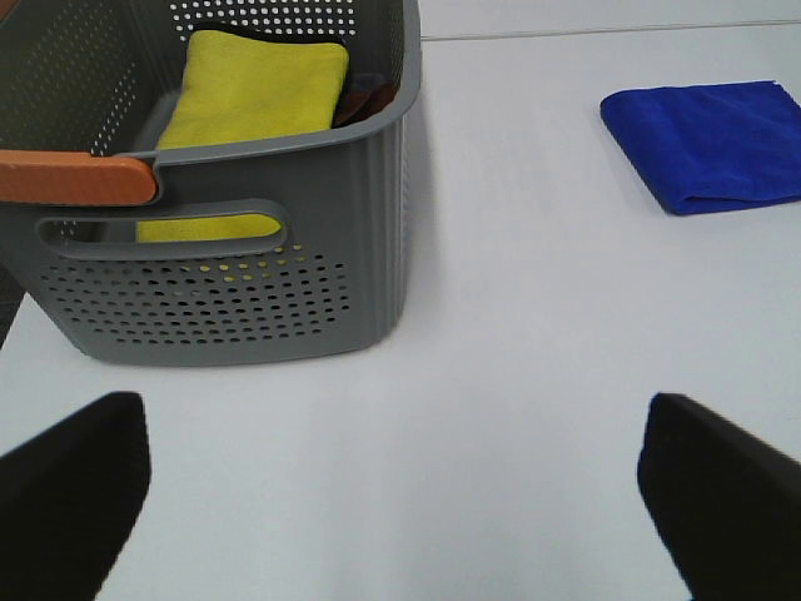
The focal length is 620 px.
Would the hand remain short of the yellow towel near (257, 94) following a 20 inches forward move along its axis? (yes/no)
no
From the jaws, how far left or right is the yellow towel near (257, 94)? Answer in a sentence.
The side-to-side move that centers the gripper on the yellow towel near (257, 94) is 10.5 centimetres to the left.
